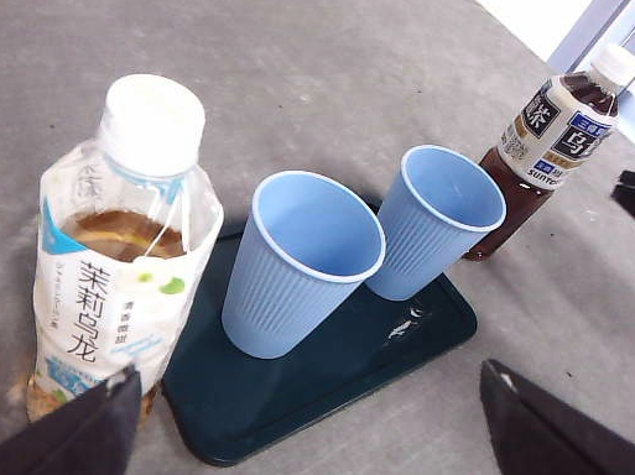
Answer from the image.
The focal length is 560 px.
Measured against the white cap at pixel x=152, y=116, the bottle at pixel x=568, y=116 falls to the right in the image.
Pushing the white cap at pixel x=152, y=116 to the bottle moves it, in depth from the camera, farther
